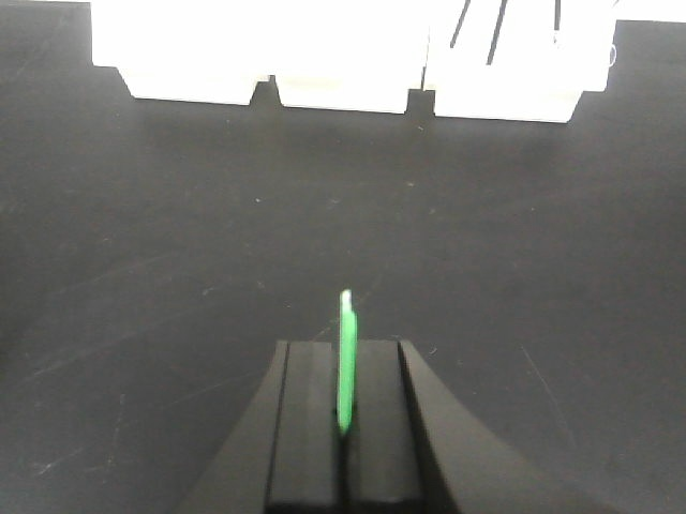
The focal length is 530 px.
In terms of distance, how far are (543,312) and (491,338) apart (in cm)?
4.6

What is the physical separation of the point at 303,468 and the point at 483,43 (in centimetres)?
49.3

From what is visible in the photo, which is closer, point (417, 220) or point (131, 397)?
point (131, 397)

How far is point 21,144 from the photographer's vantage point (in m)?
0.524

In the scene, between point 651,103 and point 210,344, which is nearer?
point 210,344

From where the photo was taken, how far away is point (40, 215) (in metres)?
0.459

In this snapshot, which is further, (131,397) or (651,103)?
(651,103)

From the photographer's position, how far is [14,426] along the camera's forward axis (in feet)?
1.109

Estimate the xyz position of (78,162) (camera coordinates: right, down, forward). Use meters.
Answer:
(-0.250, -0.073, 0.503)

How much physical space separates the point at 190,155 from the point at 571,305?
1.168ft

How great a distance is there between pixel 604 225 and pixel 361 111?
0.250m

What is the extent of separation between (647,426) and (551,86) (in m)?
0.286

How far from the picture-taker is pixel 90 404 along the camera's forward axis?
346 millimetres

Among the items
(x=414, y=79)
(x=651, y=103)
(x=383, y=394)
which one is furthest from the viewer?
(x=651, y=103)

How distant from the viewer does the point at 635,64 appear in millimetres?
579

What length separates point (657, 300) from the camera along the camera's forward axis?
38.3 cm

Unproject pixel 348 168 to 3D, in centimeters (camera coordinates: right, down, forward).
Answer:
(0.5, -6.5, 48.5)

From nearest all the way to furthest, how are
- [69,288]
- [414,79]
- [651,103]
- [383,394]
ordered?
[383,394], [69,288], [414,79], [651,103]

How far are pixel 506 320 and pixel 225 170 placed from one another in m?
0.279

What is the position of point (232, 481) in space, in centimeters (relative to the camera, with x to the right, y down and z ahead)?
(-1.5, 3.3, 7.3)

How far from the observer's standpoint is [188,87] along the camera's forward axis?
0.543 metres

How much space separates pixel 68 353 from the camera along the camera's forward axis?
0.370 meters

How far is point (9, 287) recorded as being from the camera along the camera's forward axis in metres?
0.409
